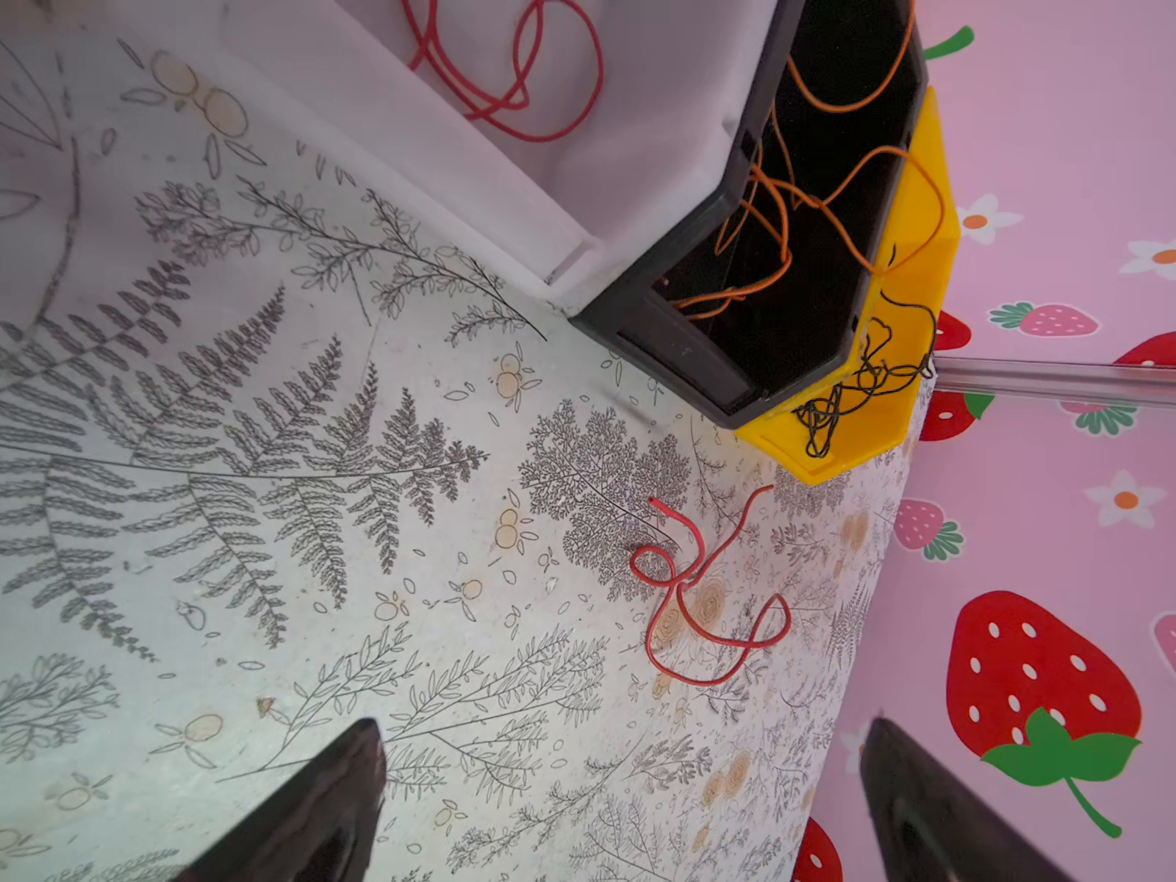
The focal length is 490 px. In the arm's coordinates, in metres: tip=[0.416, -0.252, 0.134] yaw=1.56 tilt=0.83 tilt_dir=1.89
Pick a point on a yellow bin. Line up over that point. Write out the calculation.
Yellow bin: pixel (869, 430)
Spot straight below the gripper: (376, 561)
Offset right in the image ≈ 0.292 m
Offset up in the image ≈ 0.017 m
Image right, in the arm's axes = (cos(yaw), sin(yaw)) = (cos(1.56), sin(1.56)) = (0.011, 1.000)
Image up, in the arm's axes = (-sin(yaw), cos(yaw)) = (-1.000, 0.011)
Move = offset right × image right + offset up × image up = 0.292 × (0.011, 1.000) + 0.017 × (-1.000, 0.011) = (-0.014, 0.292) m
Target = tip + move = (0.416, -0.252) + (-0.014, 0.292) = (0.402, 0.040) m
Length of the move = √((-0.014)² + 0.292²) = 0.292 m
Lined up before moving (within 0.02 m)? 0.292 ≥ 0.02, so no
